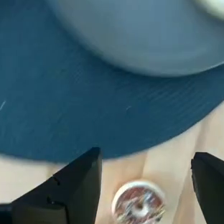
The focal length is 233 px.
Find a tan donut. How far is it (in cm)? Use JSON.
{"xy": [139, 204], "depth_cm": 20.9}
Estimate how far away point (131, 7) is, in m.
0.165
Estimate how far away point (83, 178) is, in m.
0.073
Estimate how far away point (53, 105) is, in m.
0.195
